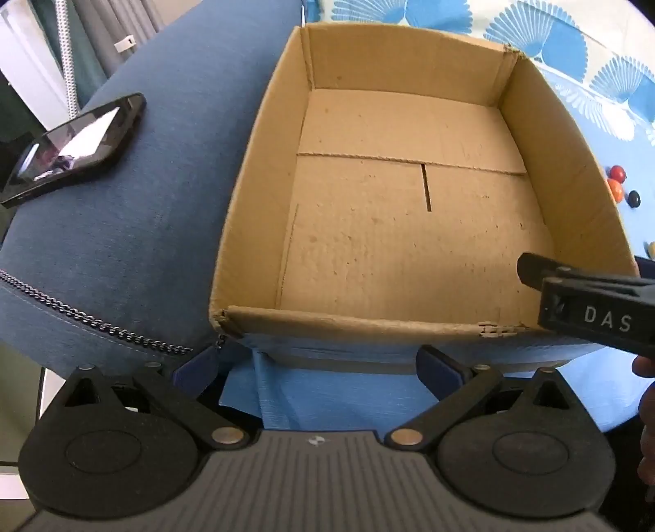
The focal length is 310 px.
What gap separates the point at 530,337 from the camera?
12.6 centimetres

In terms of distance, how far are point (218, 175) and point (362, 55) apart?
0.240 m

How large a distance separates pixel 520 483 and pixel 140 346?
0.198m

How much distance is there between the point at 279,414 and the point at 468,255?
0.216 meters

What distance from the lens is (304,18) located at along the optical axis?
41.1 cm

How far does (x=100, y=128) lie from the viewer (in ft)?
0.532

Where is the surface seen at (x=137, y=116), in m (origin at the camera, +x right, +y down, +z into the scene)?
(-0.132, -0.113, 0.169)

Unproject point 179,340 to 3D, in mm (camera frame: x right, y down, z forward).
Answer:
(-98, 47, 193)

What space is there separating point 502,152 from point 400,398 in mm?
300

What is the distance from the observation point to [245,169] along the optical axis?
0.177m

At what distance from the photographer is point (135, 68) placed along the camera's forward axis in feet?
0.727

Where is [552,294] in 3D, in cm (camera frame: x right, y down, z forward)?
(10.1, 0.9, 10.4)

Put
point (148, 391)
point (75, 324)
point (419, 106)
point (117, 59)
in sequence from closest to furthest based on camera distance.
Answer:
point (148, 391) → point (75, 324) → point (419, 106) → point (117, 59)

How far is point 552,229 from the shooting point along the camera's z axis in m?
0.244

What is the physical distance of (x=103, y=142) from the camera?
0.155 metres

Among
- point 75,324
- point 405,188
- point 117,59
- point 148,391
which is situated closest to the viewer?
point 148,391

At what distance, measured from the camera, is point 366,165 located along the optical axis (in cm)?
30.1

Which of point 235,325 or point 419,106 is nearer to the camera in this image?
point 235,325

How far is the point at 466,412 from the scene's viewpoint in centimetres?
6.6

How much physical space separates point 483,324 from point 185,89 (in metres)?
0.283

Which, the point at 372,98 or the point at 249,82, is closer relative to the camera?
the point at 249,82

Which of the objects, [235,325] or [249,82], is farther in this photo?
[249,82]

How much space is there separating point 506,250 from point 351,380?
7.45 inches
